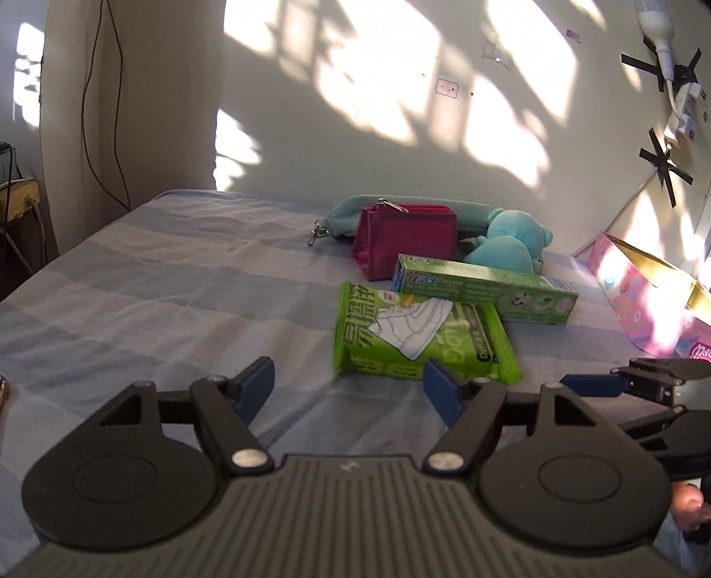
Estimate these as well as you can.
checking depth order, pixel x=322, y=451 or pixel x=484, y=167 nearer the camera?
=> pixel x=322, y=451
how far is it pixel x=269, y=206 to pixel x=322, y=451
(in mm)
=> 367
Who's closer to the camera, pixel x=250, y=399 or pixel x=269, y=206?
=> pixel x=250, y=399
distance from camera to pixel x=338, y=58? (in mm)
=> 384
